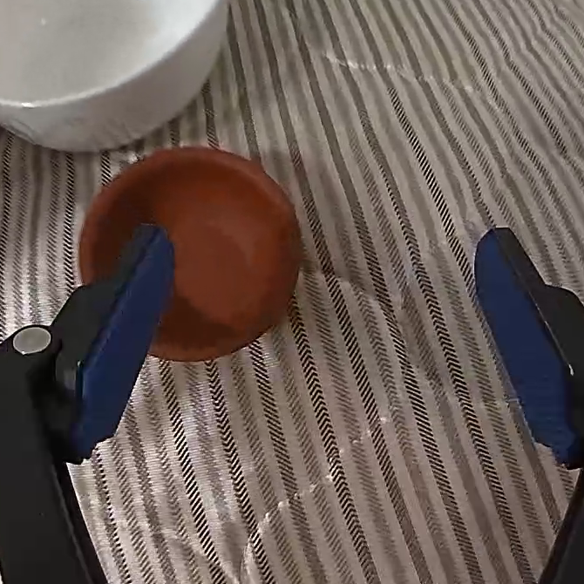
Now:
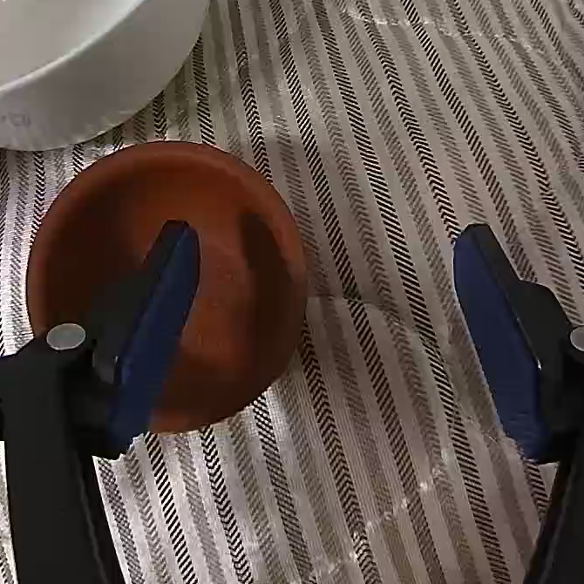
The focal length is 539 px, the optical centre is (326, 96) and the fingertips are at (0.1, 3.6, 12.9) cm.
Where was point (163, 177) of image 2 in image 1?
[189, 173]
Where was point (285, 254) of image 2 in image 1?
[280, 236]
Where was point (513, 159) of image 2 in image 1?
[455, 177]
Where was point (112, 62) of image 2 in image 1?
[156, 84]
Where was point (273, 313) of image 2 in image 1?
[269, 279]
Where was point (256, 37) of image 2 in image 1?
[253, 72]
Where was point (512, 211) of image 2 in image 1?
[454, 216]
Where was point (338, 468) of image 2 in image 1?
[317, 403]
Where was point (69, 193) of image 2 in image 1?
[115, 183]
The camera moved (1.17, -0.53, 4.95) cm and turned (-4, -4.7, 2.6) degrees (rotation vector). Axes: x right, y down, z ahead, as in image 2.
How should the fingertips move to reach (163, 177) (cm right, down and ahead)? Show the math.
Match in image 1: (189, 173)
Lens distortion: small
Without the rotation = (189, 173) rotated by (4, 4.7, -2.6) degrees = (239, 139)
Parallax in x = 239 - 163 = 76 px
Pixels from centre = 239 - 326 = -87 px
Depth = (focal length · move right - pixels from centre · move ahead) / parallax = (539 · 1.17 - (-87) · 4.95) / 76 = (630.63 - (-430.65)) / 76 = 1061.28 / 76 = 14.0 cm
Right of the camera ≈ -4.4 cm
Down from the camera ≈ 2.2 cm
From the fingertips = (right, down, depth) - fingertips = (-4.4, 2.2, 14.0) - (0.1, 3.6, 12.9) = (-4.5, -1.4, 1.1) cm
Between the fingers? maybe
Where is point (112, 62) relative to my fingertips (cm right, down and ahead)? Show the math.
Match in image 1: (156, 84)
Lens distortion: significant, but it mostly cancels in the depth
Without the rotation = (156, 84) rotated by (4, 4.7, -2.6) degrees = (202, 54)
Parallax in x = 202 - 112 = 90 px
Pixels from centre = 202 - 326 = -124 px
Depth = (focal length · move right - pixels from centre · move ahead) / parallax = (539 · 1.17 - (-124) · 4.95) / 90 = (630.63 - (-613.8)) / 90 = 1244.43 / 90 = 13.8 cm
Right of the camera ≈ -5.8 cm
Down from the camera ≈ -0.9 cm
From the fingertips = (right, down, depth) - fingertips = (-5.8, -0.9, 13.8) - (0.1, 3.6, 12.9) = (-5.9, -4.5, 0.9) cm
Between the fingers? no
